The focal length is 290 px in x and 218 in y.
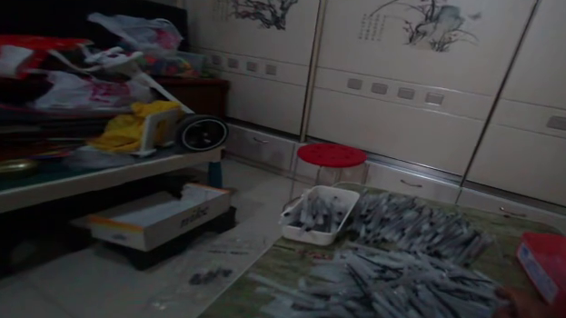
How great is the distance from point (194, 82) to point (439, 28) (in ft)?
4.862

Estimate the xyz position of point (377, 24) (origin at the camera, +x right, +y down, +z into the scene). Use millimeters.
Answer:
(426, -862, 1265)

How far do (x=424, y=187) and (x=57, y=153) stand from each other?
145.1 centimetres

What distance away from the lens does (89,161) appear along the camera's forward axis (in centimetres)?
137.8

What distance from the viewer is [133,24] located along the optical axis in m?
1.736

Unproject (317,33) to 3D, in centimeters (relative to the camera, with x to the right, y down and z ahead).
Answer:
(16.3, -88.1, 150.2)

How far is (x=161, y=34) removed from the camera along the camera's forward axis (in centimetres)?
194.3

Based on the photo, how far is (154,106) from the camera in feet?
4.571

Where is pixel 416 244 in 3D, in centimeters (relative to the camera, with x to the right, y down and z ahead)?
(28.0, 25.0, 59.8)

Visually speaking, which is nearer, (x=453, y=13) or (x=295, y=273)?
(x=295, y=273)

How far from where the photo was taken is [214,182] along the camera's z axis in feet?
5.580

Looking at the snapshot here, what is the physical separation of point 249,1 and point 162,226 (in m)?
1.554

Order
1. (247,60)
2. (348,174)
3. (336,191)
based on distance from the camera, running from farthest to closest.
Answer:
1. (247,60)
2. (348,174)
3. (336,191)

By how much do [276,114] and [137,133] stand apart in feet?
2.613

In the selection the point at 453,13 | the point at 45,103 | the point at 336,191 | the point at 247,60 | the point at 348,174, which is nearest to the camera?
the point at 336,191

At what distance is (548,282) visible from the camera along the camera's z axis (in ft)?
1.417

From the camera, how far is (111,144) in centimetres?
140.1

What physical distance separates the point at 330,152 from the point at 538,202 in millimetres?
1058

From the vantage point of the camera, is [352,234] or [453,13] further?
[453,13]

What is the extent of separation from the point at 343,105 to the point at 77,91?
1.088 m

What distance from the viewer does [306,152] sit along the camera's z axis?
1.421 m

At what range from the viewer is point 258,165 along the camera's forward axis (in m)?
2.099

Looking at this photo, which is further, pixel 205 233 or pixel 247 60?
pixel 247 60
